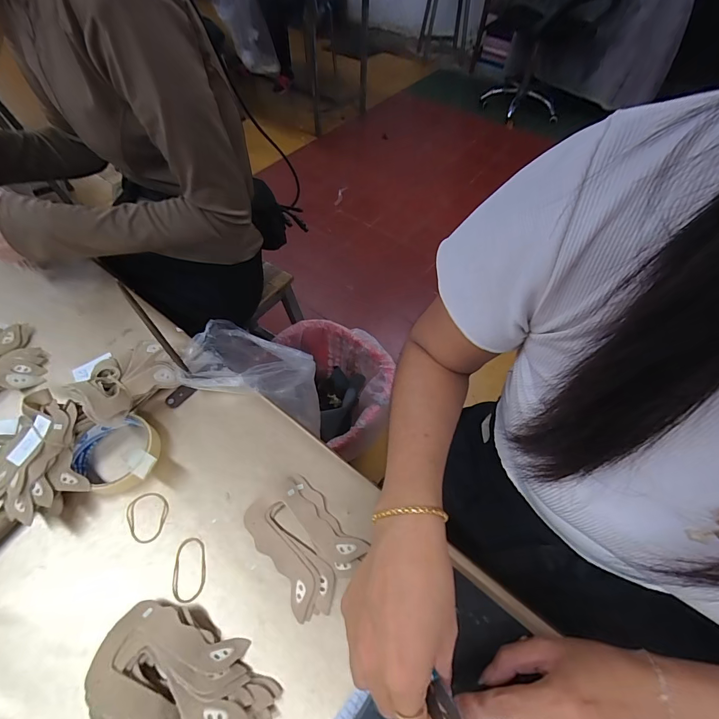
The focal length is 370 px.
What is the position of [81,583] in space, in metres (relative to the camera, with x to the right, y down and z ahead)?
(-0.267, 0.216, 0.355)

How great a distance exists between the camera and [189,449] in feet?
1.403

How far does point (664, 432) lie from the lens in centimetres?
18.3

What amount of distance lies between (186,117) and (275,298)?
19.24 inches

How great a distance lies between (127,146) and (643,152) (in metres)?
0.594

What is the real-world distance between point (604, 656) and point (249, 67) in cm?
282.6

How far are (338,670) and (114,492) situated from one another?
29.0 cm

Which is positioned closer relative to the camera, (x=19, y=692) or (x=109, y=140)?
(x=19, y=692)

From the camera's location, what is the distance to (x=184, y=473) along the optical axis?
41.3 centimetres

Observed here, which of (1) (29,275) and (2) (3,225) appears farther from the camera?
(1) (29,275)

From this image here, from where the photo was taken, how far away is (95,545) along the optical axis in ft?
1.225

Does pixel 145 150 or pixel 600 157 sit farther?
pixel 145 150

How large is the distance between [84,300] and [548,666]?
2.288 feet

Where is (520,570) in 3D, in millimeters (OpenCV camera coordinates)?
(166, 218, 381)

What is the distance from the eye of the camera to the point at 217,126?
46.7cm

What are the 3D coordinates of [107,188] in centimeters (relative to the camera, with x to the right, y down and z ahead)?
(-118.0, -80.0, 172.7)

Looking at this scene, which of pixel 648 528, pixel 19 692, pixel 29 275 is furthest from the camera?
pixel 29 275

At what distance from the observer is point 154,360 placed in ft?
1.454

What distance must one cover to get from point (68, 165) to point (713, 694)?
1048 millimetres

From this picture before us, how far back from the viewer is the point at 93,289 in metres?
0.563

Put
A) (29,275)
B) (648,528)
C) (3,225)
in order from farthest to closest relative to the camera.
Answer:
(29,275) > (3,225) > (648,528)

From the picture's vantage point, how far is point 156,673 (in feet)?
1.030

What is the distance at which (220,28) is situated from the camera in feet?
6.816
